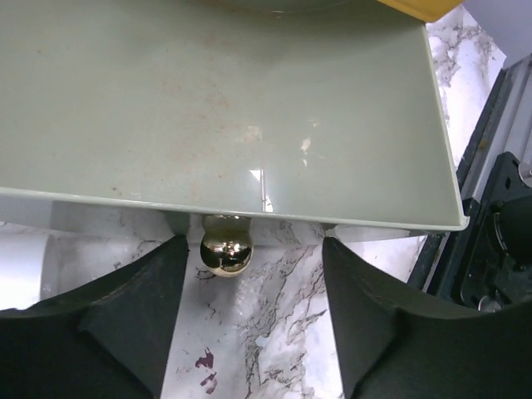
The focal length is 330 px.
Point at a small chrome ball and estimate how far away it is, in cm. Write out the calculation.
Location: (226, 249)
Endpoints: (200, 253), (252, 253)
Size in the image = 252 − 200 = 52 px
Actual size ≈ 2.1 cm
Depth = focal length × actual size ÷ size in the image = 330 × 2.1 ÷ 52 = 13.3 cm
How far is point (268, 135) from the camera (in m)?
0.209
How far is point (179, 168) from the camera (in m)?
0.181
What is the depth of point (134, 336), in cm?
9.3
